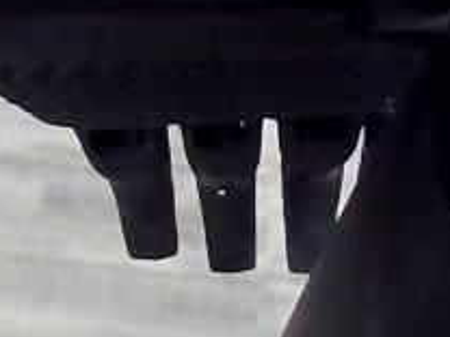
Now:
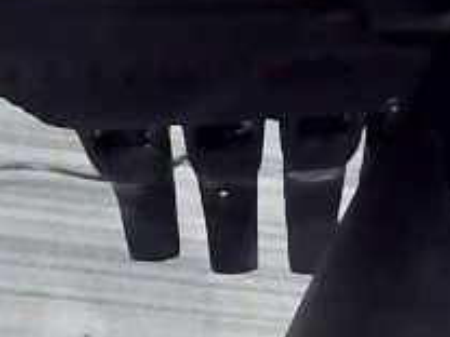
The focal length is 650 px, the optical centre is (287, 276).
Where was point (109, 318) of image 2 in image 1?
hidden
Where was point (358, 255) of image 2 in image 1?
on the gripper
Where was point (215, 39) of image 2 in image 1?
on the gripper
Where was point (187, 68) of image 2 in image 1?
on the gripper
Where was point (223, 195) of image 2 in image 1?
on the gripper
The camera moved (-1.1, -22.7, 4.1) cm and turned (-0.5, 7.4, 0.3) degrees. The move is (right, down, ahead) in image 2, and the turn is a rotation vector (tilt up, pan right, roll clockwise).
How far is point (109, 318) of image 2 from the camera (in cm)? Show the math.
Match in image 1: hidden, so can't triangulate
Estimated depth ≈ 63.6 cm
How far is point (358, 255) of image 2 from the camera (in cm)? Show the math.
Match in image 1: it moves with the camera, so can't triangulate
Estimated depth ≈ 6.6 cm
